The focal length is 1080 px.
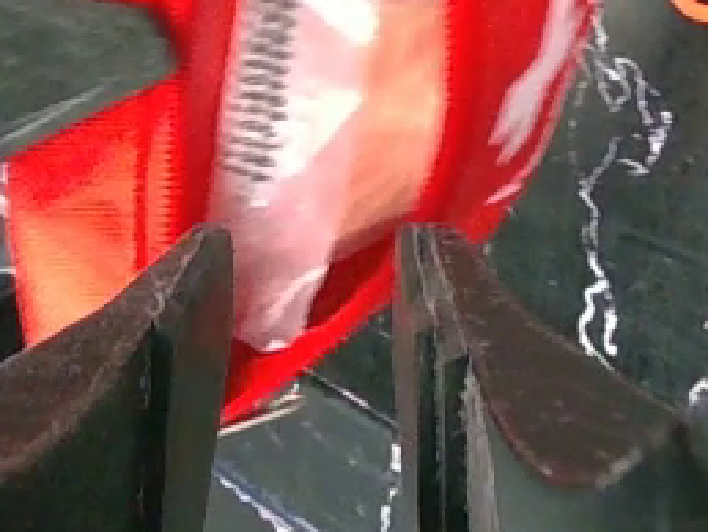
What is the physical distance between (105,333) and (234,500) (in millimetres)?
376

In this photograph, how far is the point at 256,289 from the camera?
0.19m

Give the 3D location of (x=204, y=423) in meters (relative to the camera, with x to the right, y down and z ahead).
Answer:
(-0.017, 0.018, 0.126)

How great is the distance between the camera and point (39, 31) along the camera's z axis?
152mm

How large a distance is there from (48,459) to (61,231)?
116 millimetres

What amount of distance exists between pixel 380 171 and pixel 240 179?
23 millimetres

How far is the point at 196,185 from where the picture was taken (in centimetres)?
17.6

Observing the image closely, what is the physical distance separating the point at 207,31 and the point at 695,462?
0.14 metres

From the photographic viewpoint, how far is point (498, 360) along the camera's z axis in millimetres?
95

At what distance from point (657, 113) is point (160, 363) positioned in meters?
0.20

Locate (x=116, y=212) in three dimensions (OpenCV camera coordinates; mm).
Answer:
(-39, -9, 177)

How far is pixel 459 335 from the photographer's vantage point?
3.94 inches

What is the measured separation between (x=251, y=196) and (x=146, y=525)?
0.297 feet

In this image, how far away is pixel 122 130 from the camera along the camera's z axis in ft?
0.55

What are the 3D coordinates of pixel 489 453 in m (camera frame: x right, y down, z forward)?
(0.009, 0.012, 0.074)

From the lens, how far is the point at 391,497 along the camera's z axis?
398 millimetres

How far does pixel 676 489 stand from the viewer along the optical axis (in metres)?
0.04

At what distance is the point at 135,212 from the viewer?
0.576 feet
